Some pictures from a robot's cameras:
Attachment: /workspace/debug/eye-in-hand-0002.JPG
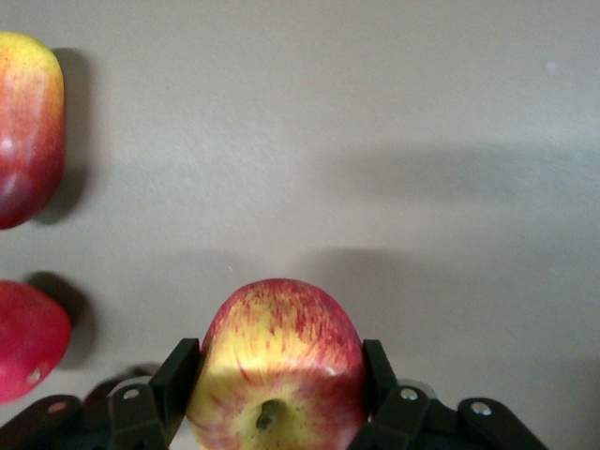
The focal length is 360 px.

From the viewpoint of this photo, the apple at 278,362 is 11.6 cm away.
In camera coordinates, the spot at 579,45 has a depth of 20.6 cm.
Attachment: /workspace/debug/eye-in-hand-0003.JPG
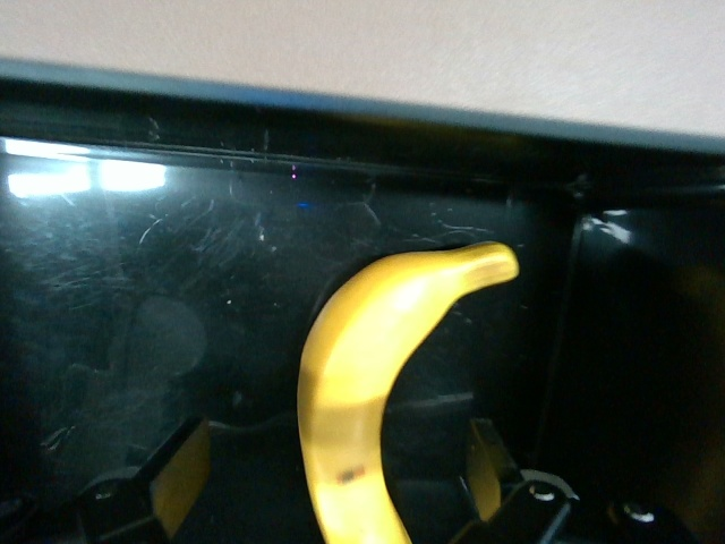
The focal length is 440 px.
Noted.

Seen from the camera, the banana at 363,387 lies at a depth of 16.1 cm.
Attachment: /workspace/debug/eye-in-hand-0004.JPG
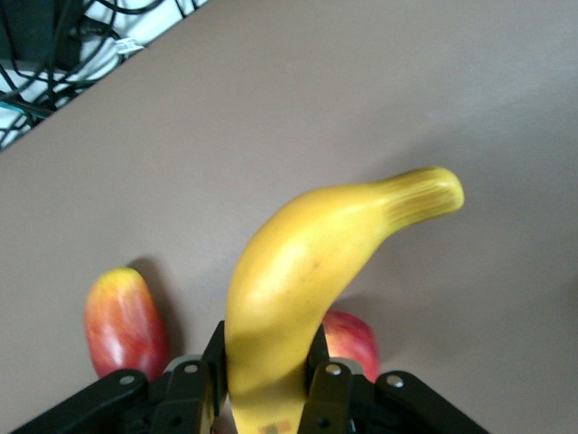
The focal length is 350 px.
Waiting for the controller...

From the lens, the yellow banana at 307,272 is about 11.6 cm away.
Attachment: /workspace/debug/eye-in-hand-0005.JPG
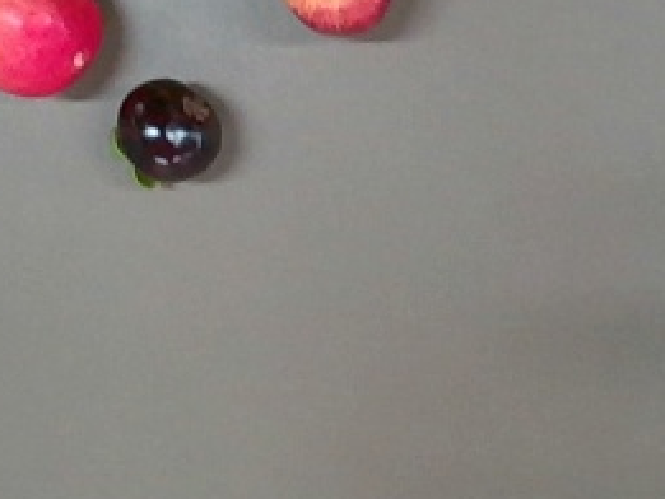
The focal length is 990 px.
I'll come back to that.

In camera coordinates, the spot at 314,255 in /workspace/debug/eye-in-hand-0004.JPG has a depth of 11.6 cm.
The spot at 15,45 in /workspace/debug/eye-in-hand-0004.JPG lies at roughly 32.9 cm from the camera.
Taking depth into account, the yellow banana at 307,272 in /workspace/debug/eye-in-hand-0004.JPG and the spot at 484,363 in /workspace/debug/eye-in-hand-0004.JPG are 27.5 cm apart.
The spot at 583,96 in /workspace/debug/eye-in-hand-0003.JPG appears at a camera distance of 18.7 cm.
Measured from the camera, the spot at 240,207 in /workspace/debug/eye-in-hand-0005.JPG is 61.4 cm away.
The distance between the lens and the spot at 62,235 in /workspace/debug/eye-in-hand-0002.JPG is 26.0 cm.
